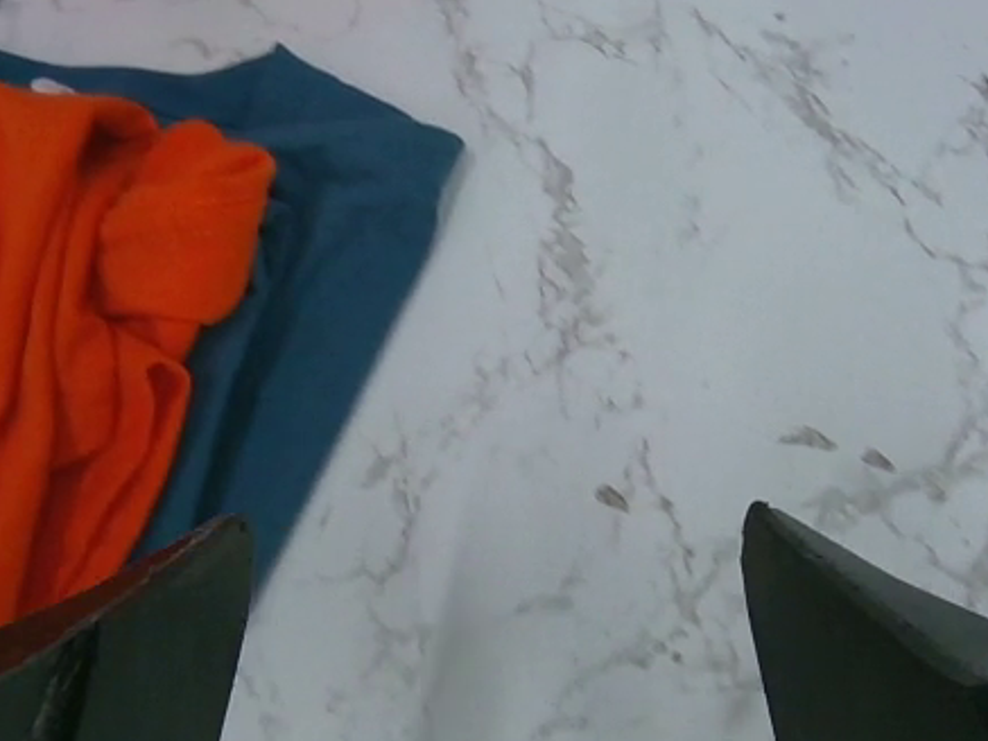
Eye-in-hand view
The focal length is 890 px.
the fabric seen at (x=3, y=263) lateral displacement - left by 0.141 m
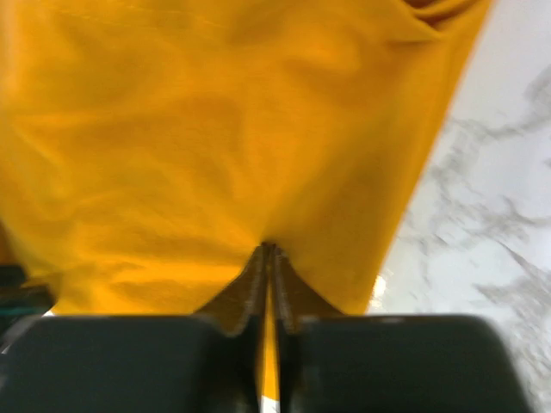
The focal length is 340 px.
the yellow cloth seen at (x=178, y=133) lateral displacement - left by 0.037 m
